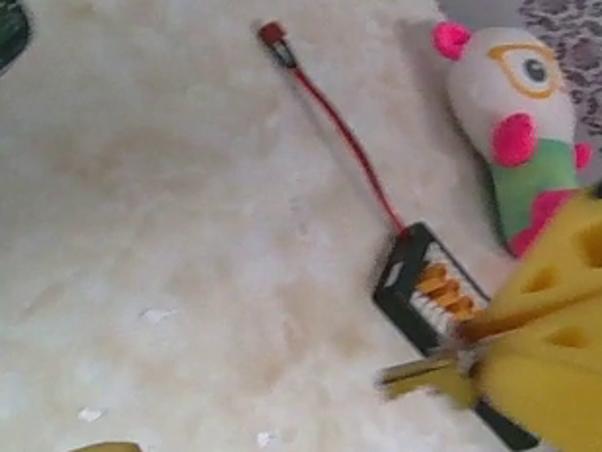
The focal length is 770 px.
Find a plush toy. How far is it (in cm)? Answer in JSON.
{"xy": [513, 110], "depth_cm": 55.3}
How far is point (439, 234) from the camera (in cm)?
52.0
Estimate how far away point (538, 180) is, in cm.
55.3
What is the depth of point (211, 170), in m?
0.384
